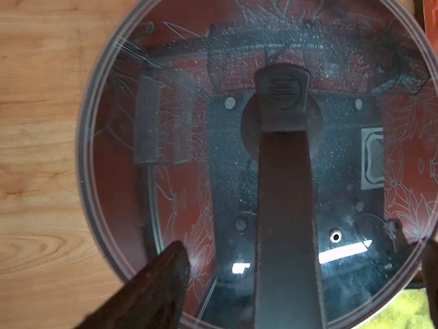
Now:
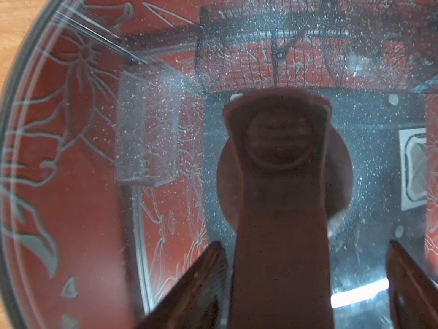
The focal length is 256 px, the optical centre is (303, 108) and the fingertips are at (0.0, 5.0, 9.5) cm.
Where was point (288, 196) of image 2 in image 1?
[287, 123]
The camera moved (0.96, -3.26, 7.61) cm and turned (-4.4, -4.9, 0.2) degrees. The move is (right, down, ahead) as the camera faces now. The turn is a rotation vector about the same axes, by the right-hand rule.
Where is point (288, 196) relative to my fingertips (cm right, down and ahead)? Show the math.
In image 1: (287, 123)
Lens distortion: small
Without the rotation = (287, 123) rotated by (4.4, 4.9, -0.2) degrees = (309, 103)
Shift in y = 103 - 196 = -93 px
Pixels from centre = 103 - 108 = -5 px
Depth = (focal length · move down - pixels from centre · move ahead) / shift = (256 · (-3.26) - (-5) · 7.61) / (-93) = (-834.56 - (-38.05)) / (-93) = -796.51 / (-93) = 8.6 cm
Right of the camera = (x - centre x) · depth / focal length = (288 - 303) · 8.6 / 256 = -0.5 cm
Down from the camera = (y - centre y) · depth / focal length = (196 - 108) · 8.6 / 256 = 3.0 cm
From the fingertips = (right, down, depth) - fingertips = (-0.5, 3.0, 8.6) - (0.0, 5.0, 9.5) = (-0.5, -2.0, -0.9) cm
Between the fingers? no
